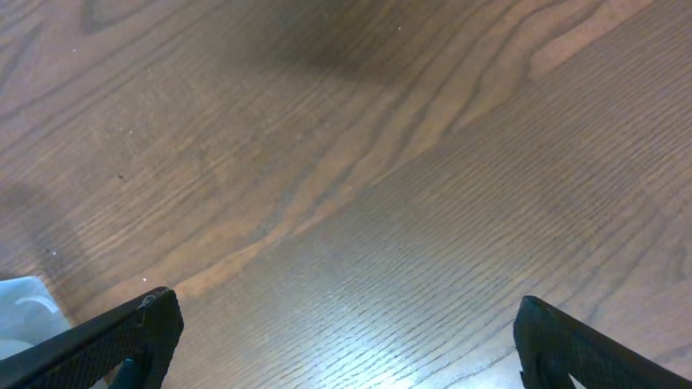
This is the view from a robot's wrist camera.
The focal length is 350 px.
Q1. How far into the scene is the container, counting from the camera in centimetres? Leave out the unit.
A1. 31.0

